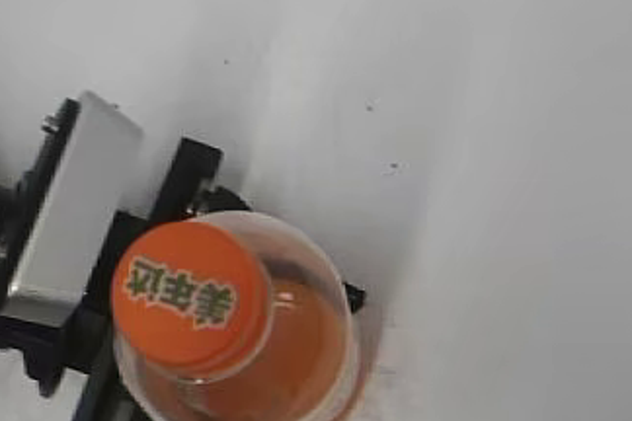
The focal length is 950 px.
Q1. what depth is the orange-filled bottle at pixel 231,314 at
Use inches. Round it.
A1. 7 inches

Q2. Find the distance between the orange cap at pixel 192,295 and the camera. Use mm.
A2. 182 millimeters

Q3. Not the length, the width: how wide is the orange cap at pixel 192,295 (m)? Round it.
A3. 0.03 meters

